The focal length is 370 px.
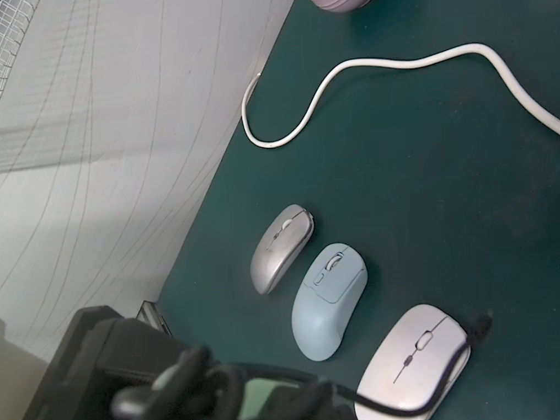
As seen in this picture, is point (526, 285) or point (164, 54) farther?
point (164, 54)

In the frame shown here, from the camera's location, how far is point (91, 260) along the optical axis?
64.0 cm

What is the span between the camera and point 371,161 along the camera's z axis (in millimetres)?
414

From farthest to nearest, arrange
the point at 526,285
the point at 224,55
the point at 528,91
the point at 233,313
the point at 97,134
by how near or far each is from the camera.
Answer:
the point at 224,55, the point at 97,134, the point at 233,313, the point at 528,91, the point at 526,285

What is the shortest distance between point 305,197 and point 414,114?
15.4cm

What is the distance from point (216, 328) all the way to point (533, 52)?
45.7 centimetres

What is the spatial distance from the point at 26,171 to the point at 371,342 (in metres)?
0.544

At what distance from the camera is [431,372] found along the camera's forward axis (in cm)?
27.2

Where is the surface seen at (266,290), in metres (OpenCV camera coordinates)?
(-0.016, 0.090, 0.446)

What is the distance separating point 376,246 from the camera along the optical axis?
37.0cm

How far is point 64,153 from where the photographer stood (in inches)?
22.76

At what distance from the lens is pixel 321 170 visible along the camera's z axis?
468 millimetres

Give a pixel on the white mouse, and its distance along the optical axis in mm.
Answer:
(400,376), 284 mm

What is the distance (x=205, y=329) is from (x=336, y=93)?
0.358m

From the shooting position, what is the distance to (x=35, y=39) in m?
0.525

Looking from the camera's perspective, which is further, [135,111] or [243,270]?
[135,111]

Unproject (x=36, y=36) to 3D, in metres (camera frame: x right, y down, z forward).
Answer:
(-0.345, -0.229, 0.525)

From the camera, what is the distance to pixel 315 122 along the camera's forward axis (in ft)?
1.690
